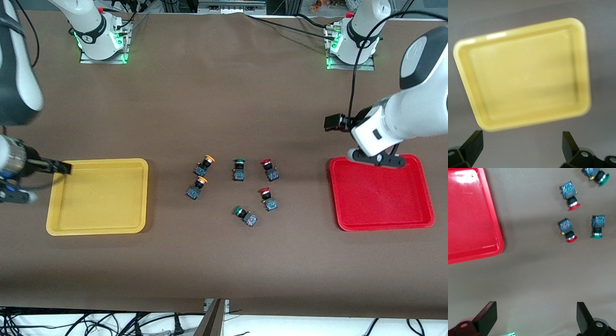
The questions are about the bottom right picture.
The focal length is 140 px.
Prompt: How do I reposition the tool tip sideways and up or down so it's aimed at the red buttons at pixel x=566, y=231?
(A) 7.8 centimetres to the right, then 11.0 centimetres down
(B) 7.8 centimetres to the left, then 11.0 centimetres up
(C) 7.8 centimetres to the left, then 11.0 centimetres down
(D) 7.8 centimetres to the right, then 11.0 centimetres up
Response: (D) 7.8 centimetres to the right, then 11.0 centimetres up

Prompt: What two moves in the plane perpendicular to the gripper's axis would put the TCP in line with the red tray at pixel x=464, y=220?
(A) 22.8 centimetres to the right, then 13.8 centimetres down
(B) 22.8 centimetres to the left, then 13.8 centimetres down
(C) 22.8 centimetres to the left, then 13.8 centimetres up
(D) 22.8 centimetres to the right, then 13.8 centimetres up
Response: (C) 22.8 centimetres to the left, then 13.8 centimetres up

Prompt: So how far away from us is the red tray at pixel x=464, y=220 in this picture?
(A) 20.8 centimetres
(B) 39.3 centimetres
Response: (B) 39.3 centimetres

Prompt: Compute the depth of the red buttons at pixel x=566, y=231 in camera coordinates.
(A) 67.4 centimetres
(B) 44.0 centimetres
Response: (B) 44.0 centimetres

